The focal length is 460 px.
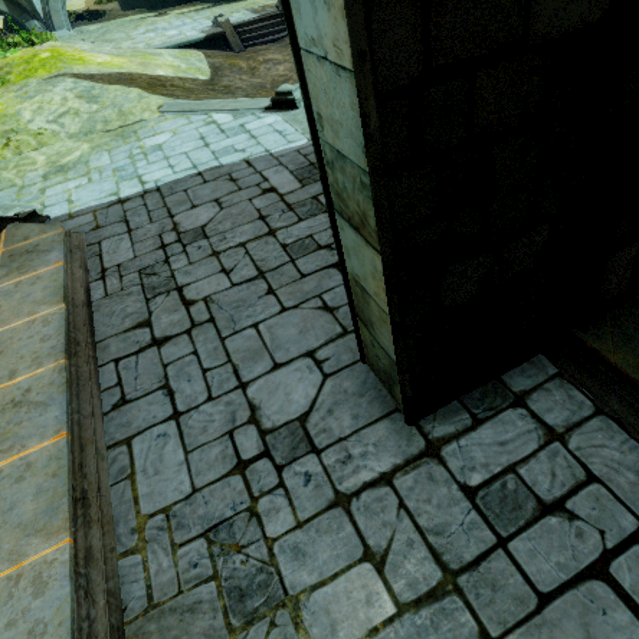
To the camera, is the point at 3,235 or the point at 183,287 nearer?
the point at 183,287

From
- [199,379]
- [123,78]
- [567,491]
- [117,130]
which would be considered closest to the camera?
[567,491]

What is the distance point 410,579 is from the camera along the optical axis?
3.30 m

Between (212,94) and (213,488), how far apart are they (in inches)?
558

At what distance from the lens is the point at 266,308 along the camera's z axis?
5.85 meters

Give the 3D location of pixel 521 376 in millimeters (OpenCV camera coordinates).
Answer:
(1978, 554, 4302)

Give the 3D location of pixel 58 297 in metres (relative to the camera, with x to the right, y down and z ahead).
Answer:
(-3.39, -0.30, 6.44)

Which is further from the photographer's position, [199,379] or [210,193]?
[210,193]

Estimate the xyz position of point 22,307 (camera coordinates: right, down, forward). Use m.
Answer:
(-3.82, -0.16, 6.44)

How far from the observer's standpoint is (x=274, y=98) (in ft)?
36.0

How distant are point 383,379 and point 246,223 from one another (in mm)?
4096

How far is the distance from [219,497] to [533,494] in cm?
262

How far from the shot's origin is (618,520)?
3.22 metres

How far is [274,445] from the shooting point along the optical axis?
4.39 m

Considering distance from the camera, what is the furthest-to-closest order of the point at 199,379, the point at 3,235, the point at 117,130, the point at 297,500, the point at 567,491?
the point at 117,130, the point at 3,235, the point at 199,379, the point at 297,500, the point at 567,491

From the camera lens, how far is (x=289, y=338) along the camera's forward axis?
211 inches

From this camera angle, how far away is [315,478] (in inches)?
159

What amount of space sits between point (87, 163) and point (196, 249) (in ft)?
17.7

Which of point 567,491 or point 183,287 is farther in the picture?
point 183,287

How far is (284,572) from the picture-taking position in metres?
3.56

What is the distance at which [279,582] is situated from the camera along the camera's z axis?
3.51 m

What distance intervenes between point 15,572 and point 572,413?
183 inches

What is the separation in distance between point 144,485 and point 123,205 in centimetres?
608
